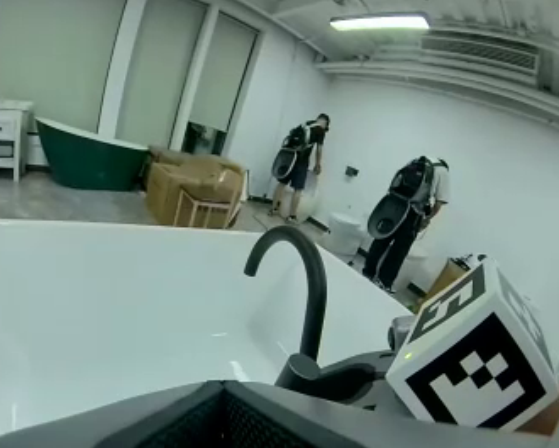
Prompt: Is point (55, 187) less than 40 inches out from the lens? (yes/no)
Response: No.

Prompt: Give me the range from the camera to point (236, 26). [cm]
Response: 315.8 centimeters.

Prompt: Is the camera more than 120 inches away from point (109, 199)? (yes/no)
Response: No.

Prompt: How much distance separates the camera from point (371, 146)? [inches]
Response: 150.6 inches.

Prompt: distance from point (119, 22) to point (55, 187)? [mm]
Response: 2100 millimeters.

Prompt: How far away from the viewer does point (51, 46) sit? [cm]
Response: 187.9 centimeters.

